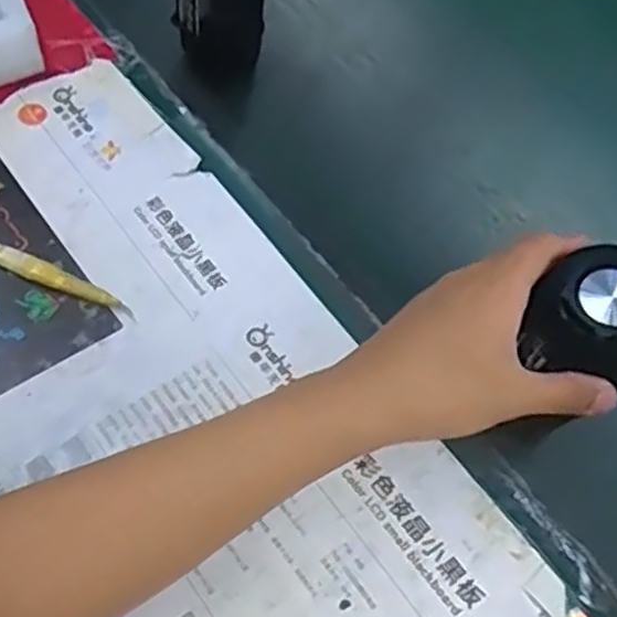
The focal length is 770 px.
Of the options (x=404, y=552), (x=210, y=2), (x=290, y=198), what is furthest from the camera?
(x=290, y=198)

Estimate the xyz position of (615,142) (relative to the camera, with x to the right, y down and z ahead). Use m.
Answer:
(0.313, -0.169, 0.893)

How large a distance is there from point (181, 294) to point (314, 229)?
347 millimetres

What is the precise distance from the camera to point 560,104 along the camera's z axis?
88.5cm

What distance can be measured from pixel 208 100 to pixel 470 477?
0.40m

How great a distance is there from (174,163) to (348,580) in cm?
33.1

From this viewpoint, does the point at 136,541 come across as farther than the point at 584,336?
No

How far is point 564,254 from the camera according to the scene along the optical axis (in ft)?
1.48

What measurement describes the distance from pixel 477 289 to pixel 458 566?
176mm

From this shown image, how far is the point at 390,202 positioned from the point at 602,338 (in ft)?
1.59

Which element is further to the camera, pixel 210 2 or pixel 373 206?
pixel 373 206

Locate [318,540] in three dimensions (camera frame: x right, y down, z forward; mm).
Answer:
(5, 142, 469)

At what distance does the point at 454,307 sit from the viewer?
413mm

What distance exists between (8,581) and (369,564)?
222 mm

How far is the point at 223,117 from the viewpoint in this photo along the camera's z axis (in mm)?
713

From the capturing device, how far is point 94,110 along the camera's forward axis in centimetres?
62.6

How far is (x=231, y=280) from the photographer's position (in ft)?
1.83

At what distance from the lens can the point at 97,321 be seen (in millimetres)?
522

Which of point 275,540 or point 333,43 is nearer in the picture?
point 275,540

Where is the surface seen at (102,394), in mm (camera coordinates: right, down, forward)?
(-137, 57, 495)

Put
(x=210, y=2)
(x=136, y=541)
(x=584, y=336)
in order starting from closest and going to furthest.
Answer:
(x=136, y=541) → (x=584, y=336) → (x=210, y=2)

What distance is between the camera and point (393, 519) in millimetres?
486

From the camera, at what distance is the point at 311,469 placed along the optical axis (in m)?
0.39
